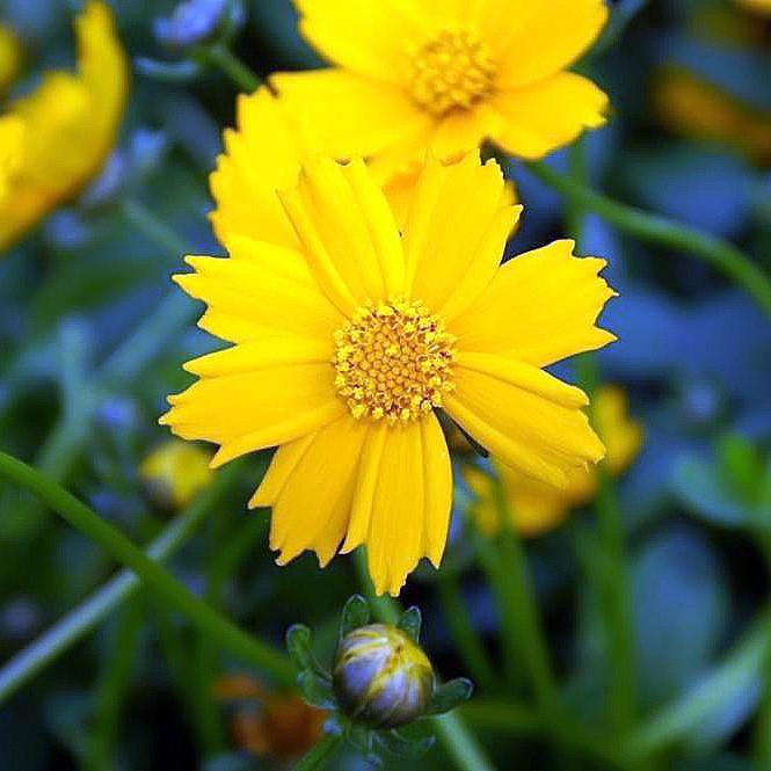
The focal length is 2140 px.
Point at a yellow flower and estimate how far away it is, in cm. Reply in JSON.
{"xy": [387, 355], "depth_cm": 23.4}
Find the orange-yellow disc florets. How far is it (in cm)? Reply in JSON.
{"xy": [393, 361], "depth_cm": 23.4}
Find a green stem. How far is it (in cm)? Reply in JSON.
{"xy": [442, 722], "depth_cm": 26.5}
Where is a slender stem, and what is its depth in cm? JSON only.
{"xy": [613, 583], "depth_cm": 29.6}
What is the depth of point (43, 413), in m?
0.374
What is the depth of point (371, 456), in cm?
23.0
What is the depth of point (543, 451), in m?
0.224
